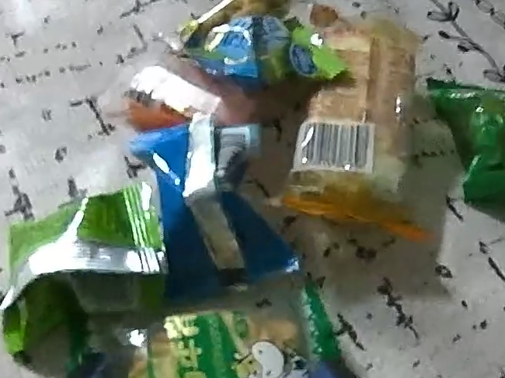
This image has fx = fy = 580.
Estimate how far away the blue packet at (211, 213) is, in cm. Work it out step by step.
Real size ≈ 5.5 cm
Edges: (186, 125), (233, 285)
Size in pixels = √((233 − 186)² + (285 − 125)²) = 167 px
Depth = focal length × real size / size in pixels = 580 × 5.5 / 167 = 19.1 cm
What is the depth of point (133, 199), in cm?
17.8
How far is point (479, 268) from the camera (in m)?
0.191
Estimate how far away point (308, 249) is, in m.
0.199
